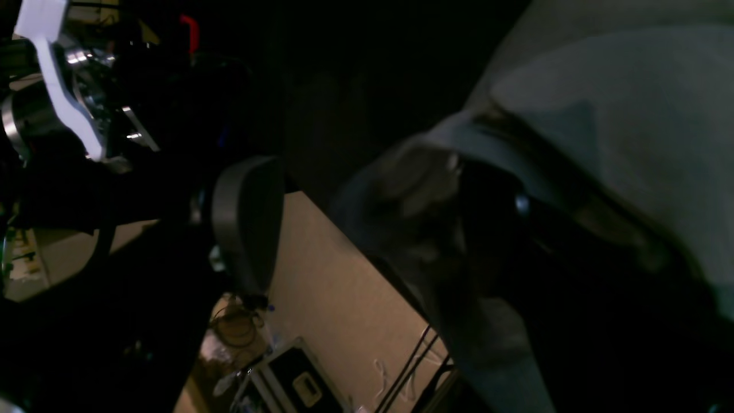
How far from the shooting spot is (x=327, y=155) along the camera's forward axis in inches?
10.22

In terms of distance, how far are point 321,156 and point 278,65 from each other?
0.292ft

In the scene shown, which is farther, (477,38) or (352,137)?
(352,137)

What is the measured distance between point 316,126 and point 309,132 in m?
0.010

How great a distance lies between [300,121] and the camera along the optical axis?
27.1cm

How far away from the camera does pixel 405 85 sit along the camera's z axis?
0.200 meters

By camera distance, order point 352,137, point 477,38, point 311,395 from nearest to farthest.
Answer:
point 477,38
point 352,137
point 311,395

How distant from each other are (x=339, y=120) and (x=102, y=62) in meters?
0.180

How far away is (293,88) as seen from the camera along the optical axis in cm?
26.7

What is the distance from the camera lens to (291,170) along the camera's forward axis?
29.4 centimetres

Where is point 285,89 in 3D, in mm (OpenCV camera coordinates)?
(-72, -102, 273)

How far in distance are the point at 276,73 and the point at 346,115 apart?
9.0cm

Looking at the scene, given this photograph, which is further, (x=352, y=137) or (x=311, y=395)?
(x=311, y=395)

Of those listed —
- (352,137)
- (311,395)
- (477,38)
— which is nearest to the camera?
(477,38)

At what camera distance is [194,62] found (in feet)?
0.813

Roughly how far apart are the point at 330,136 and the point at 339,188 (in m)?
0.042

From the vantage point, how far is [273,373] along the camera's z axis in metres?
1.907

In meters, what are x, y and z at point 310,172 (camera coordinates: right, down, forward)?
(-0.051, -0.031, 0.278)

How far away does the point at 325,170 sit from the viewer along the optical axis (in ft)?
0.867

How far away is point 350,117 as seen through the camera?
0.767 ft

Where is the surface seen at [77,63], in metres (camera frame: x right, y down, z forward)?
(-0.212, -0.105, 0.226)
